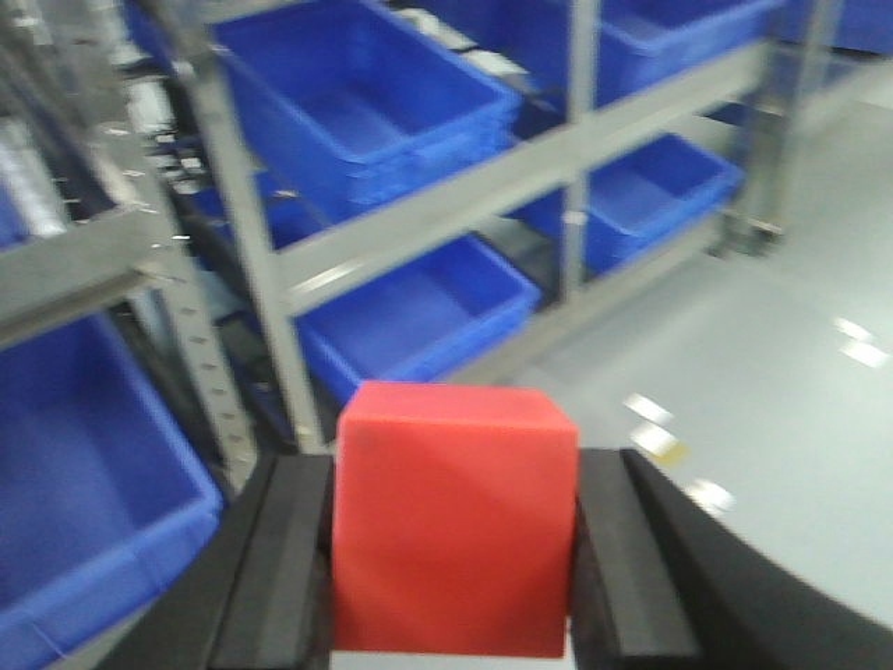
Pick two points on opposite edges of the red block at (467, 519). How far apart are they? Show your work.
True size ≈ 3.3 cm
Edge pixels: (335, 514), (572, 524)
Size in pixels = √((572 − 335)² + (524 − 514)²) = 237 px
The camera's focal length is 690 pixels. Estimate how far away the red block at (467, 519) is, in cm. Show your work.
Depth = focal length × true size ÷ size in pixels = 690 × 3.3 ÷ 237 = 9.6 cm
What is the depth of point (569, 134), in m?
1.221
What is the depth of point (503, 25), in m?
1.266
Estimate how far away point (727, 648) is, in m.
0.069
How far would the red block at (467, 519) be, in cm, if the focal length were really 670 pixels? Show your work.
Depth = focal length × true size ÷ size in pixels = 670 × 3.3 ÷ 237 = 9.3 cm
